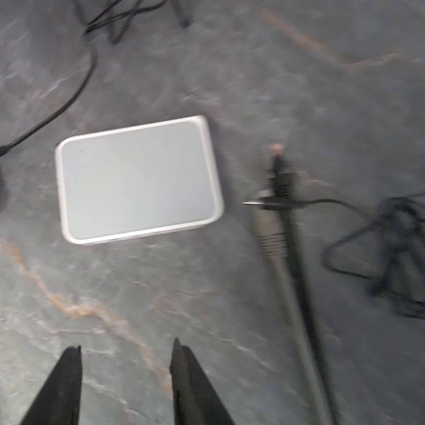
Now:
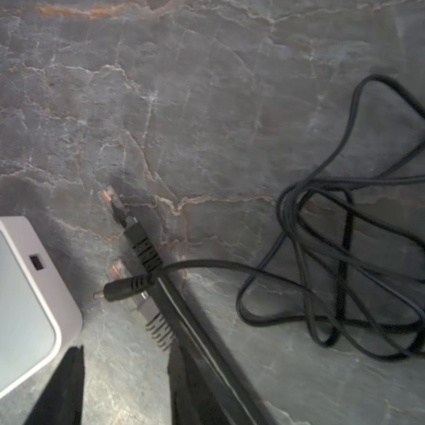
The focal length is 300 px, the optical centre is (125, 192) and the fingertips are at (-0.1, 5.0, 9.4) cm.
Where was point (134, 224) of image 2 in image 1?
[284, 174]
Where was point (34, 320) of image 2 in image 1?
[203, 193]
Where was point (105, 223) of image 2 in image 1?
[254, 166]
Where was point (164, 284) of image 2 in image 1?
[288, 219]
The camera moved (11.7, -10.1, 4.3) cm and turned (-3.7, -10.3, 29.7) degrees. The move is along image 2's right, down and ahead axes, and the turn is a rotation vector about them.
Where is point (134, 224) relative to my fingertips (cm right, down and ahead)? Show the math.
In image 1: (284, 174)
Lens distortion: small
Corrected for the turn = (284, 174) rotated by (3.7, 10.3, -29.7) degrees = (321, 50)
Disparity in x = 321 − 134 = 187 px
Pixels from centre = 321 − 125 = 196 px
Depth = (focal length × move right − pixels from centre × move ahead) / disparity = (300 × 11.7 − 196 × 4.3) / 187 = (3510 − 842.8) / 187 = 2667.2 / 187 = 14.3 cm
Right of the camera = (x − centre x) × depth / focal length = (134 − 125) × 14.3 / 300 = 0.4 cm
Down from the camera = (y − centre y) × depth / focal length = (224 − 192) × 14.3 / 300 = 1.5 cm
From the fingertips = (right, down, depth) − fingertips = (0.4, 1.5, 14.3) − (-0.1, 5.0, 9.4) = (0.5, -3.5, 4.9) cm
Between the fingers? no
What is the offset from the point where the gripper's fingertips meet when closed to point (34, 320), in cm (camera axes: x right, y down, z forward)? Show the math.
In image 1: (203, 193)
Lens distortion: small
Corrected for the turn = (203, 193) rotated by (3.7, 10.3, -29.7) degrees = (246, 118)
Disparity in x = 246 − 34 = 212 px
Pixels from centre = 246 − 125 = 121 px
Depth = (focal length × move right − pixels from centre × move ahead) / disparity = (300 × 11.7 − 121 × 4.3) / 212 = (3510 − 520.3) / 212 = 2989.7 / 212 = 14.1 cm
Right of the camera ≈ -4.3 cm
Down from the camera ≈ 5.6 cm
From the fingertips = (right, down, depth) − fingertips = (-4.3, 5.6, 14.1) − (-0.1, 5.0, 9.4) = (-4.2, 0.6, 4.7) cm
Between the fingers? no
